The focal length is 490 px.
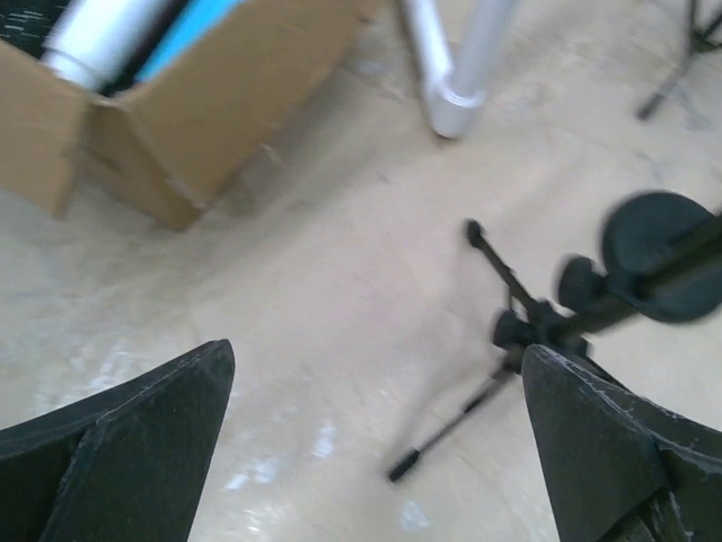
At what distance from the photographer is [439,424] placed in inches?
12.25

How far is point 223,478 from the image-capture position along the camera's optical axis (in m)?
0.292

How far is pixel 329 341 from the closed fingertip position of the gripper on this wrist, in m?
0.180

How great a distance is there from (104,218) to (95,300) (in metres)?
0.059

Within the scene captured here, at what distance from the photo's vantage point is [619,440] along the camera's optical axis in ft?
0.264

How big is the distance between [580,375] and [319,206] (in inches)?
10.77

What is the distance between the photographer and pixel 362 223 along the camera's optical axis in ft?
1.175

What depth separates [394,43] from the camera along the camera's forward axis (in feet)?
1.382

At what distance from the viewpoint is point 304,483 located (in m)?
0.294

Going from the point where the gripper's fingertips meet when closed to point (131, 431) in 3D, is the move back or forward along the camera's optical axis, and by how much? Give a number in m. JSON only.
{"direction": "back", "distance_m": 0.053}

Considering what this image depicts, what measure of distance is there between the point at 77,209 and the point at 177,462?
0.289 m

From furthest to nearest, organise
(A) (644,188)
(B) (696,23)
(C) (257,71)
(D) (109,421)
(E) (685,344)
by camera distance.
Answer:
(B) (696,23), (A) (644,188), (E) (685,344), (C) (257,71), (D) (109,421)

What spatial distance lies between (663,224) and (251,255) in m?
0.313

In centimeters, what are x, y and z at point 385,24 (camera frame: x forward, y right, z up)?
(42.8, 2.2, 21.7)

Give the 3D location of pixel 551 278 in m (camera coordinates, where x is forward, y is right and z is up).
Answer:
(0.353, 0.142, -0.006)

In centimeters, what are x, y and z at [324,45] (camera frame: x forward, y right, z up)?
(29.4, -2.2, 13.5)

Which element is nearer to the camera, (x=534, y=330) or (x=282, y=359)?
(x=534, y=330)

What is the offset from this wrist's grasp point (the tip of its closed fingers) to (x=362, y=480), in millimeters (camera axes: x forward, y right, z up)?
(148, -4, -102)

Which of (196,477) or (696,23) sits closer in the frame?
(196,477)

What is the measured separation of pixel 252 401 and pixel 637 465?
0.867ft

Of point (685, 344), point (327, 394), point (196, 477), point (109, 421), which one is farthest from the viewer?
point (685, 344)

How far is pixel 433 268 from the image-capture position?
1.146 ft

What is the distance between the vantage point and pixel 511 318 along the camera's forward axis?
0.297 m

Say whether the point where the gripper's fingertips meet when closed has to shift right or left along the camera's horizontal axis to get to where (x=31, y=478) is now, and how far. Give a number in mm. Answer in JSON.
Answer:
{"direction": "left", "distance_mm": 50}

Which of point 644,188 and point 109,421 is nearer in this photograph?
point 109,421

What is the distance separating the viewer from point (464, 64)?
320 millimetres

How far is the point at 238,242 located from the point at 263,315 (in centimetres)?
5.6
